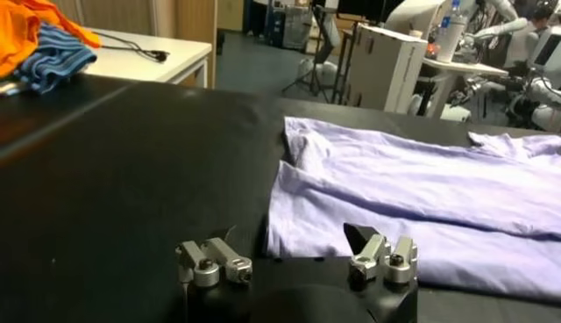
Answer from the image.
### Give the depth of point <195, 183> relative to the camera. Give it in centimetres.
The camera is 31.6 centimetres from point <195, 183>.

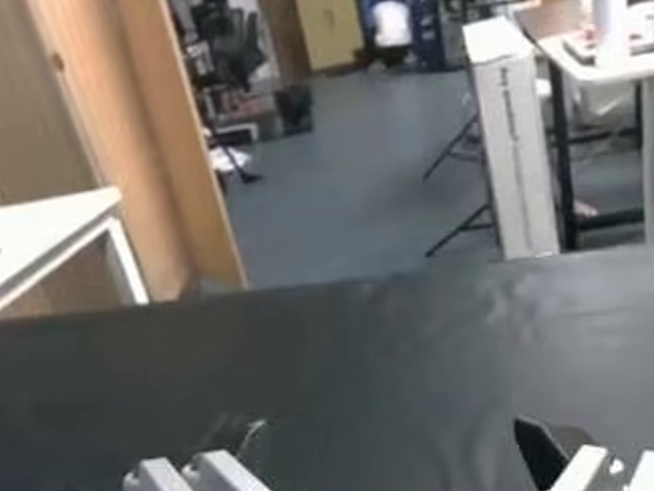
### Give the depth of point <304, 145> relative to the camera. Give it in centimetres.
The camera is 478.9 centimetres from point <304, 145>.

